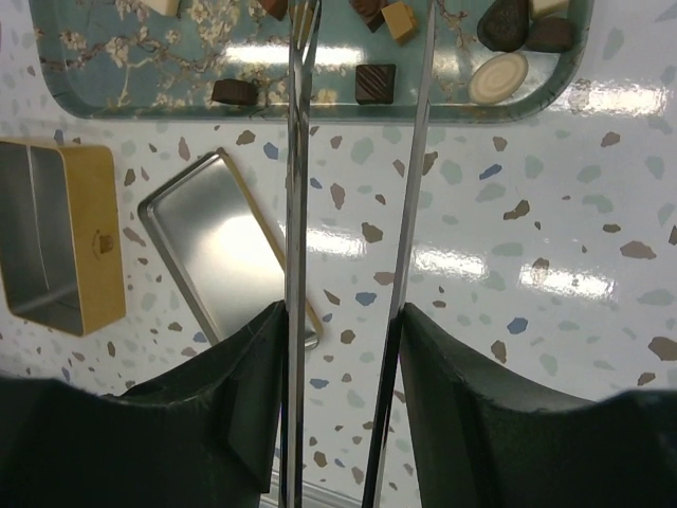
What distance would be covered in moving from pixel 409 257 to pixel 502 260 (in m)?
0.07

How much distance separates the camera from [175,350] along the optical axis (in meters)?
0.45

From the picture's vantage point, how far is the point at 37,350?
532 millimetres

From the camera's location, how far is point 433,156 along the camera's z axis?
302 millimetres

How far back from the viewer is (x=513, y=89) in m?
0.26

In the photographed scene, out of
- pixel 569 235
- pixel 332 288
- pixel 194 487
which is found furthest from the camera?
pixel 332 288

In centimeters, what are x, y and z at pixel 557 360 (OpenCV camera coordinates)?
(15.9, 7.5, 31.2)

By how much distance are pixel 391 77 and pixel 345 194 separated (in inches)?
3.65

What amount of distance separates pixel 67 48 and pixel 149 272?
22.1 centimetres

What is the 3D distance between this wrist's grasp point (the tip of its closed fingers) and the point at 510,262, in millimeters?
197

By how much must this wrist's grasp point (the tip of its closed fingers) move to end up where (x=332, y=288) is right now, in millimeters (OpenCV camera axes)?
(-11, 6, 211)

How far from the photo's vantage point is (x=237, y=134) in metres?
0.35

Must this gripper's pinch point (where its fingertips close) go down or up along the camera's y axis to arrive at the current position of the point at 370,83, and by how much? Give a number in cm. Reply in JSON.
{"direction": "up", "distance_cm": 13.9}

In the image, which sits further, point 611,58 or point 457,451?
point 611,58

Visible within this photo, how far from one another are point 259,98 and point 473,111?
0.17 meters

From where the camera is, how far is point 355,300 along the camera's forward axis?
356mm

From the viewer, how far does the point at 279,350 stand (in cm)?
12.4

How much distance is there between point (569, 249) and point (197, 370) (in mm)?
278

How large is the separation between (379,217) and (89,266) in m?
0.29

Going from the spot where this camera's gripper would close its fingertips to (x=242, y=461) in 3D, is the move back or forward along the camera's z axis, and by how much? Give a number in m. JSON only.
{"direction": "back", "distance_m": 0.067}

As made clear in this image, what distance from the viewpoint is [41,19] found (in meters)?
0.37

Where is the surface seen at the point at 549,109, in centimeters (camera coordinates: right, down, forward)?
(13.2, -9.8, 26.9)

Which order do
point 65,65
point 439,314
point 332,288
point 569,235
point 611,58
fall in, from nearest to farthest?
point 611,58
point 569,235
point 439,314
point 332,288
point 65,65

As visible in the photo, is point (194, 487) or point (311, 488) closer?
point (194, 487)

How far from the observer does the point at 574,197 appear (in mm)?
278

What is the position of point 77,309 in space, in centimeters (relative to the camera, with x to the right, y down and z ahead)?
(-31.0, 5.6, 47.5)
